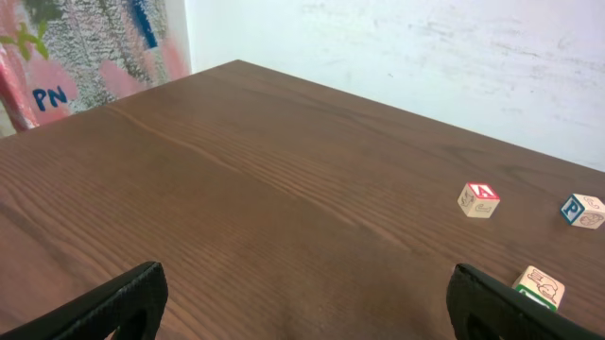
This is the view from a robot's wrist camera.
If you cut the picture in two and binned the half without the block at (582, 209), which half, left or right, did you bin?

Left.

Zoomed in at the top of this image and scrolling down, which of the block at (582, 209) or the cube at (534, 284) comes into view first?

The block.

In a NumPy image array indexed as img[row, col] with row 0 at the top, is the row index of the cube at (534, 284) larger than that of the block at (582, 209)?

Yes.

